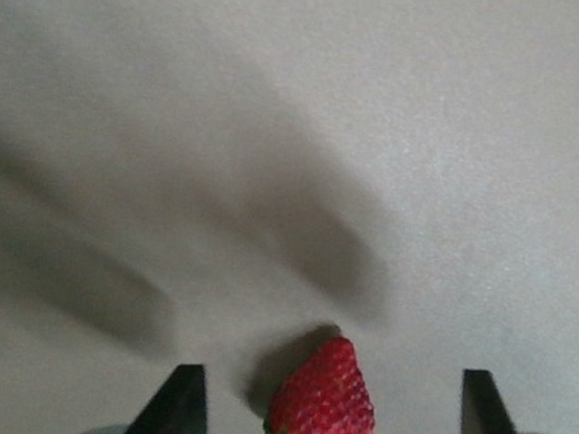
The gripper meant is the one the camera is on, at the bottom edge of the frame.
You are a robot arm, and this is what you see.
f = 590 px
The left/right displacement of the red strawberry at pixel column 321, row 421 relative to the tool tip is 0.004 m left.
